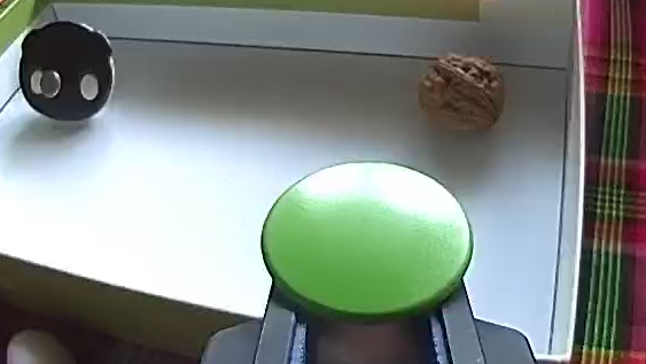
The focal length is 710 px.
| the walnut grasp width | 2.9 cm |
| the walnut camera range | 23.8 cm |
